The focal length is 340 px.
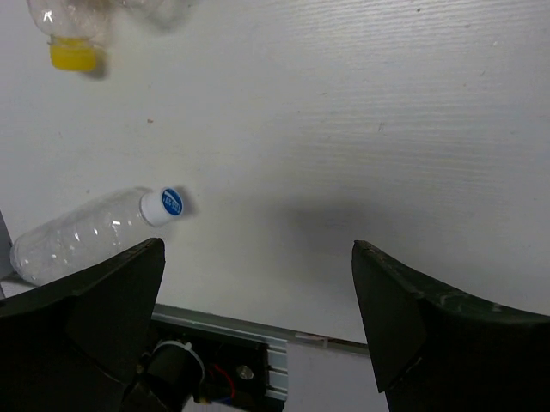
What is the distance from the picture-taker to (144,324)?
0.128m

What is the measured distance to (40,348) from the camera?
7.0 cm

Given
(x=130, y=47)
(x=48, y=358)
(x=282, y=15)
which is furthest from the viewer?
(x=130, y=47)

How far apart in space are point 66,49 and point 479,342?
32.6 cm

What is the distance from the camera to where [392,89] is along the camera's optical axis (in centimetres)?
23.5

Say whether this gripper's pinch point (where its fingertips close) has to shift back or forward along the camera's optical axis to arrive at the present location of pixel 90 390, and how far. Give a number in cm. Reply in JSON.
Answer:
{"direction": "back", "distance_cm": 6.0}

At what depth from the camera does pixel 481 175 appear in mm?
236

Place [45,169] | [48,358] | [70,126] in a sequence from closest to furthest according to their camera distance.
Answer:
[48,358]
[70,126]
[45,169]

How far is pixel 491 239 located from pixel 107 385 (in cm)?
26.4

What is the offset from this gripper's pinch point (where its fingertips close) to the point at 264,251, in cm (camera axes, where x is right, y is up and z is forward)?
(0.1, -2.2, 16.8)

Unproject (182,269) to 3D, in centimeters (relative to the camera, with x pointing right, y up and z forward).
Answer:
(-9.1, -6.4, 35.8)

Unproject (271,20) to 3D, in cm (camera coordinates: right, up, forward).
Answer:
(0.2, 13.7, 24.3)

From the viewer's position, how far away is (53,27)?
261mm

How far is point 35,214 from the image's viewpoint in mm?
401

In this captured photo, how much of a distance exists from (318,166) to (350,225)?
0.056 metres

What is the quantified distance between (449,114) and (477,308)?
0.193 metres

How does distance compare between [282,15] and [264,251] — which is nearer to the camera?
[282,15]

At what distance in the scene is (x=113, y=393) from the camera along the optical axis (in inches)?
4.03

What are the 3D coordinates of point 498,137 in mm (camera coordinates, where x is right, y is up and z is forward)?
(155, 48, 225)

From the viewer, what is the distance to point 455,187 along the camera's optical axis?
245mm

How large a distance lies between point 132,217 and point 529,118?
31.0cm

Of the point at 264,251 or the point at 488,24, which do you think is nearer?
the point at 488,24

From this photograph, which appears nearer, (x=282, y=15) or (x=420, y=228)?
(x=282, y=15)

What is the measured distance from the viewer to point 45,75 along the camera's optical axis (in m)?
0.323

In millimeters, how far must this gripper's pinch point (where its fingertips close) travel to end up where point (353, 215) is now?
149

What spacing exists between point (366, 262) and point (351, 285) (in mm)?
186

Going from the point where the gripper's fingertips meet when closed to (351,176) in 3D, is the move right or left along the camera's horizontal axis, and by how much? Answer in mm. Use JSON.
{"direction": "right", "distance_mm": 71}
